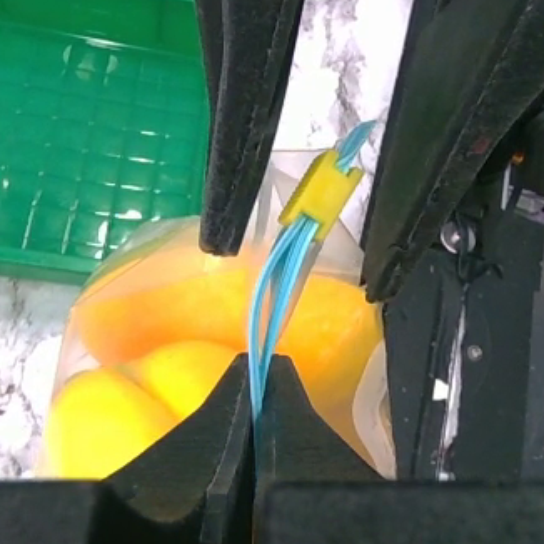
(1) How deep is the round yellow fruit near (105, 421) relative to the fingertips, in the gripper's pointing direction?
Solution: 0.6 centimetres
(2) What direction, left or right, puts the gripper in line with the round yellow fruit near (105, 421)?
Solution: left
